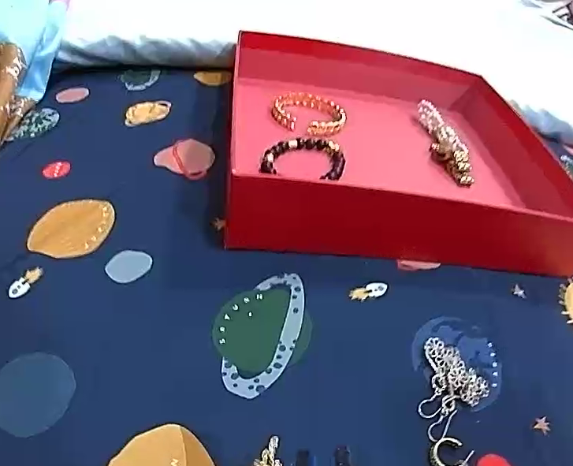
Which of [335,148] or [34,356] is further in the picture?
[335,148]

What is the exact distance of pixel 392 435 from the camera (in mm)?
193

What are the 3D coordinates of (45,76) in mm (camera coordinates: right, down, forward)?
(-217, -152, 389)

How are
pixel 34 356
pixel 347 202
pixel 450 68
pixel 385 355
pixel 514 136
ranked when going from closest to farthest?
1. pixel 34 356
2. pixel 385 355
3. pixel 347 202
4. pixel 514 136
5. pixel 450 68

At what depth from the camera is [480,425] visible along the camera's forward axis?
0.203m

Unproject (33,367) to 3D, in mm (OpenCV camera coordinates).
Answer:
(-115, 54, 190)

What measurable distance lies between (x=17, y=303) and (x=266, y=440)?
5.56 inches

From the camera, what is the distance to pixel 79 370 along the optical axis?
0.634 feet

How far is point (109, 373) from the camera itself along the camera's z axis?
0.195 metres

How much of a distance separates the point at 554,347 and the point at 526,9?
1.119m

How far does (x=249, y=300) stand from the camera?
0.238 meters

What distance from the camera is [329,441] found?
18.6cm

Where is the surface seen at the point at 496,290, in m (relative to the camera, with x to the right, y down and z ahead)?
(0.128, 0.031, 0.275)

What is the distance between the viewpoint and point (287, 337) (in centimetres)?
22.4

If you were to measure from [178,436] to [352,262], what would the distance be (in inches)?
5.42

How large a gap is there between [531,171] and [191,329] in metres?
0.295

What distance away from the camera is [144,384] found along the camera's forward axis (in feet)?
0.636

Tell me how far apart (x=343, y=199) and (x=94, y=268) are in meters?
0.132

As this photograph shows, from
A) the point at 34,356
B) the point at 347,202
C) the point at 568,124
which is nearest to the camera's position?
the point at 34,356

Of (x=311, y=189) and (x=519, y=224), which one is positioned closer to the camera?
(x=311, y=189)

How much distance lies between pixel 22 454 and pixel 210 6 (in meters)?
0.467

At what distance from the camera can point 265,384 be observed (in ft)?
0.667

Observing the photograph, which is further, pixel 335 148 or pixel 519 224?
pixel 335 148
